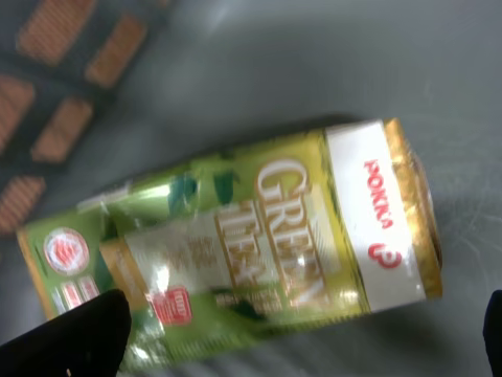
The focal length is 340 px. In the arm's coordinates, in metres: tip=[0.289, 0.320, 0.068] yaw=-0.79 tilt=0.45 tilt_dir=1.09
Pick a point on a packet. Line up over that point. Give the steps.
Packet: pixel (269, 241)
Where the gripper would land: (304, 294)
Gap right in the picture ≈ -0.011 m
Gap up in the picture ≈ 0.018 m
Picture right, in the arm's axes = (cos(yaw), sin(yaw)) = (cos(-0.79), sin(-0.79)) = (0.704, -0.710)
Picture up, in the arm's axes = (-sin(yaw), cos(yaw)) = (0.710, 0.704)
Move = gap right × picture right + gap up × picture up = -0.011 × (0.704, -0.710) + 0.018 × (0.710, 0.704) = (0.005, 0.020) m
Goal = tip + move = (0.289, 0.320) + (0.005, 0.020) = (0.294, 0.340) m
Distance to move = √(0.005² + 0.020²) = 0.021 m
Already lined up (within 0.02 m)? 0.021 ≥ 0.02, so no
